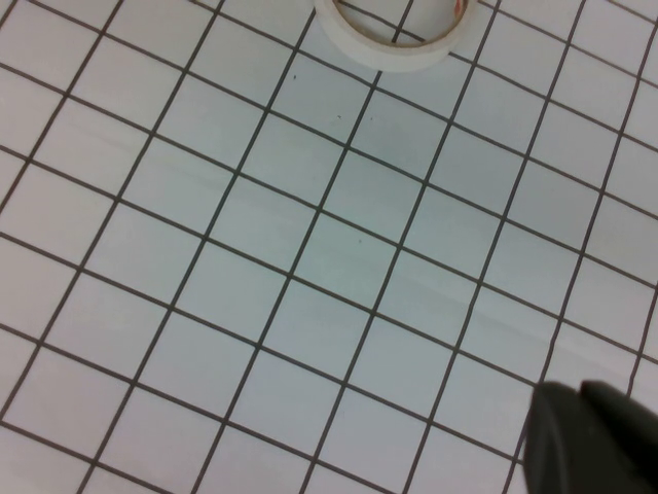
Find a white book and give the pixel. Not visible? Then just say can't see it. can't see it
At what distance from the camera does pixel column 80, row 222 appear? 317 millimetres
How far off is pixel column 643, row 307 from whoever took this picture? 356 millimetres
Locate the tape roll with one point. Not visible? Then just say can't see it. column 396, row 36
